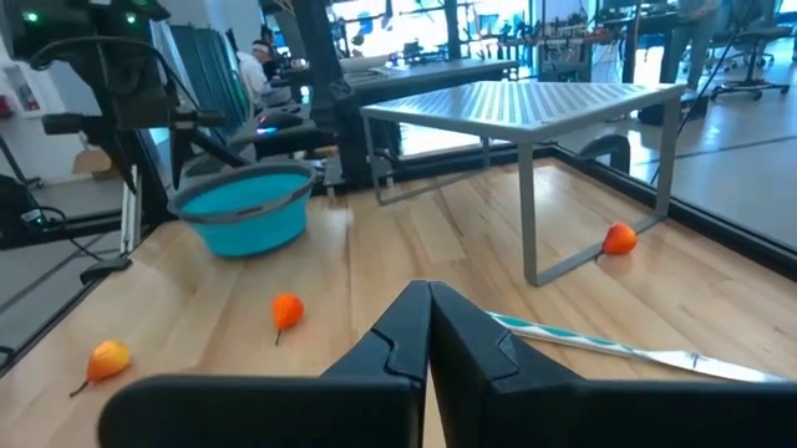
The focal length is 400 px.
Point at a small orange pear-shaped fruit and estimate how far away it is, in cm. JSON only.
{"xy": [620, 235], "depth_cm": 41.7}
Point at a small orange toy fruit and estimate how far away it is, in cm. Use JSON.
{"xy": [108, 361], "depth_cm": 35.1}
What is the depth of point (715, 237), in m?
0.423
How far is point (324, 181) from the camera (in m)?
0.731
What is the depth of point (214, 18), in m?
4.081
